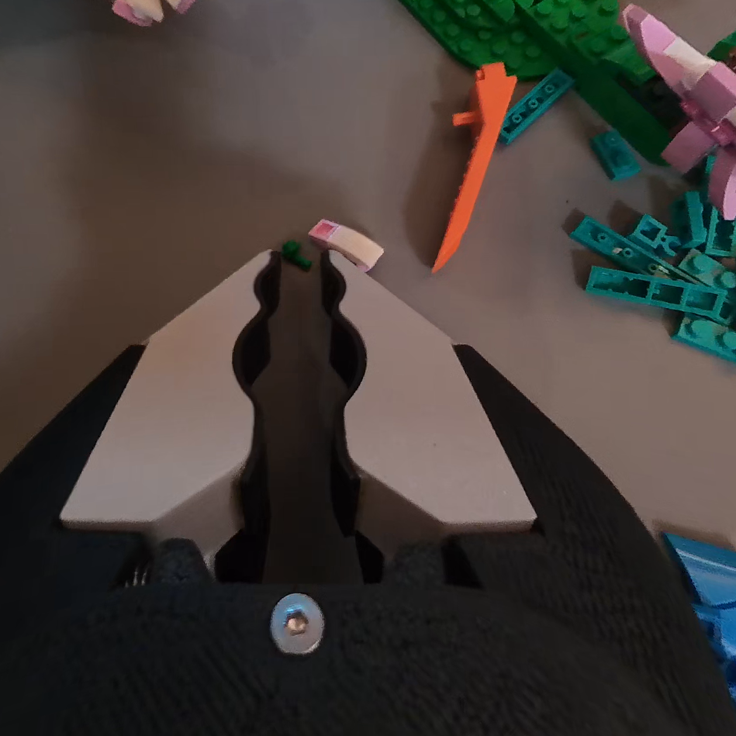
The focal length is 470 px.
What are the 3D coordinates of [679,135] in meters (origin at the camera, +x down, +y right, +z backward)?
(-0.062, 0.080, -0.128)

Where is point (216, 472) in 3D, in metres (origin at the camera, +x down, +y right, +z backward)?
(0.015, -0.023, -0.071)

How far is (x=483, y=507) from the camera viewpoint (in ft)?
0.24

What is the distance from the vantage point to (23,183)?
0.15 meters

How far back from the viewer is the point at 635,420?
14.6cm

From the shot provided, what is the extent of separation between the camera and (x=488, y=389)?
91mm

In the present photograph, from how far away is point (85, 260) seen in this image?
0.493ft

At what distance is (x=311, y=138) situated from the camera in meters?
0.16

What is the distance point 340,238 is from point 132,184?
0.08 m

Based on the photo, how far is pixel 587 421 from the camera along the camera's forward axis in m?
0.15

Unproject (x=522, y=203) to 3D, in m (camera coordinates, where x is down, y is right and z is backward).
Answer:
(-0.055, 0.049, -0.155)

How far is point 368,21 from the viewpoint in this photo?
165 mm

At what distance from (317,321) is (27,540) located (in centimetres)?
10.1

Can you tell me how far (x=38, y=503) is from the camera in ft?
0.21

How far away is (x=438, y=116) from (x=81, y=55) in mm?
147

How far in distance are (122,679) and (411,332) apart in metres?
0.07
